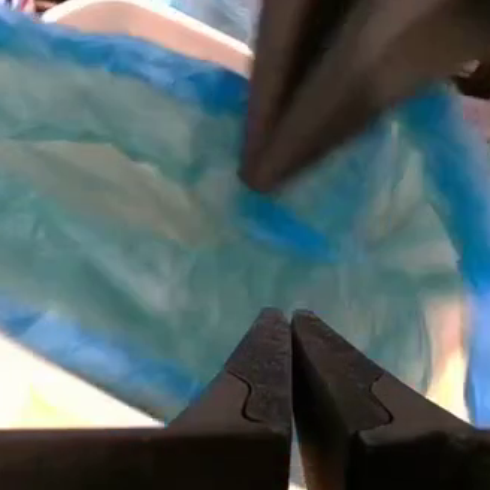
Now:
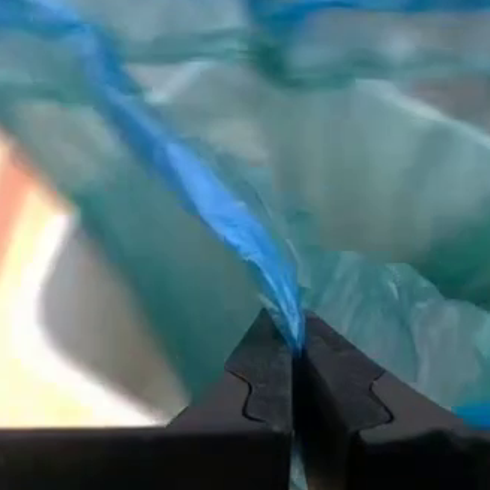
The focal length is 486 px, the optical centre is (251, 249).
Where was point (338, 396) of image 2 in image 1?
on the gripper
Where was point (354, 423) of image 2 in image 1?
on the gripper
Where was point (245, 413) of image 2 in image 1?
on the gripper
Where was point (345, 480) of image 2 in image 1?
on the gripper
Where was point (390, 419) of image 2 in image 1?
on the gripper
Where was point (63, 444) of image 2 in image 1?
on the gripper
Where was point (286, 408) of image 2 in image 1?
on the gripper
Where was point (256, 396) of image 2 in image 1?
on the gripper
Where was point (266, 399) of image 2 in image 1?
on the gripper
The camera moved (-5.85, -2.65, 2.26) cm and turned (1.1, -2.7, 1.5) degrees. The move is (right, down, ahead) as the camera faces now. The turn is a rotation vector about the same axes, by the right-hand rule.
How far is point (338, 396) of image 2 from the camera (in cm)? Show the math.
In image 1: it moves with the camera, so can't triangulate
Depth ~ 6.9 cm
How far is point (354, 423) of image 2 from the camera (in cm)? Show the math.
In image 1: it moves with the camera, so can't triangulate
Depth ~ 6.2 cm
